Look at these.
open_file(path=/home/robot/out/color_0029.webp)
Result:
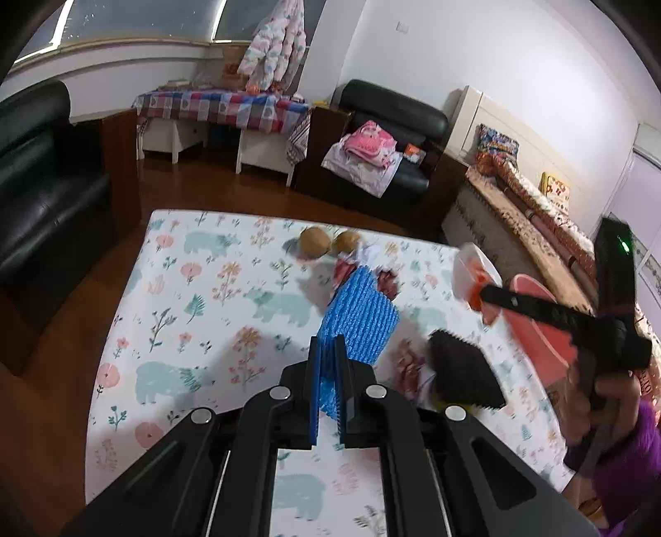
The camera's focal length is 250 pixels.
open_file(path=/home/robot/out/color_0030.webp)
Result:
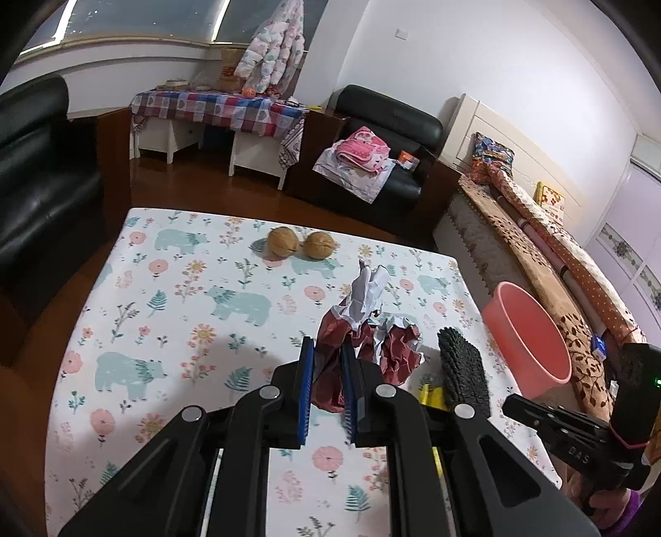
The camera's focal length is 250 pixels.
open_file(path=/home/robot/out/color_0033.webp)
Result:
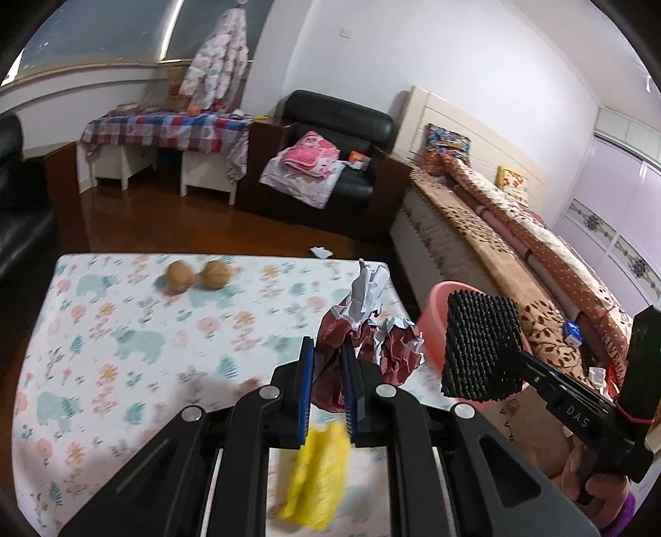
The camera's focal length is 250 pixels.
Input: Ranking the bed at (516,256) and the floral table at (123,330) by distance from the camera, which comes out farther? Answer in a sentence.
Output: Given the bed at (516,256) and the floral table at (123,330), the farther one from the lens is the bed.
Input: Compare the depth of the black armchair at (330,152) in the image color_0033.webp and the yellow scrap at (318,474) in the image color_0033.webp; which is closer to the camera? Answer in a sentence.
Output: Comparing the black armchair at (330,152) in the image color_0033.webp with the yellow scrap at (318,474) in the image color_0033.webp, the nearer to the camera is the yellow scrap.
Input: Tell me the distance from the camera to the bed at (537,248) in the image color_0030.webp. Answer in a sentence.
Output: From where the picture was taken, the bed at (537,248) in the image color_0030.webp is about 83.5 centimetres away.
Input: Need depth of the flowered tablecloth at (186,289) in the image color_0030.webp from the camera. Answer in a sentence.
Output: The estimated depth of the flowered tablecloth at (186,289) in the image color_0030.webp from the camera is 22.1 centimetres.
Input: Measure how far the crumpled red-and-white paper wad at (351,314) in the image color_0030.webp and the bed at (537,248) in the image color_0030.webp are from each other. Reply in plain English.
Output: Straight-line distance, the crumpled red-and-white paper wad at (351,314) in the image color_0030.webp to the bed at (537,248) in the image color_0030.webp: 116.6 centimetres.
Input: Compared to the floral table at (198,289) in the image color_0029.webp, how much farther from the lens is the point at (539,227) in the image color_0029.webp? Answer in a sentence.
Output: The point at (539,227) in the image color_0029.webp is more remote from the camera than the floral table at (198,289) in the image color_0029.webp by 66.1 centimetres.
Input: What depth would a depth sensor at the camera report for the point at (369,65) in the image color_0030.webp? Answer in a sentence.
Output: Seen from the camera, the point at (369,65) in the image color_0030.webp lies at a depth of 139.4 centimetres.
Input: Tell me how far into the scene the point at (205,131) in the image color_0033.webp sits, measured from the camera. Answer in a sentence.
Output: Along the camera's viewing axis, the point at (205,131) in the image color_0033.webp is 110.7 centimetres out.
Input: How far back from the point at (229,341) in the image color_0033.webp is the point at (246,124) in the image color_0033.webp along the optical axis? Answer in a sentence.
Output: The point at (246,124) in the image color_0033.webp is farther from the camera than the point at (229,341) in the image color_0033.webp by 87.0 centimetres.
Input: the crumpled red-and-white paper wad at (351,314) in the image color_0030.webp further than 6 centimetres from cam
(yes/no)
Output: yes
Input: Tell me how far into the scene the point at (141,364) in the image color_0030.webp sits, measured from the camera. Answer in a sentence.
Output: Seen from the camera, the point at (141,364) in the image color_0030.webp lies at a depth of 15.5 centimetres.
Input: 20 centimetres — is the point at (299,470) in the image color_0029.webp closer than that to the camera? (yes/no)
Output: yes
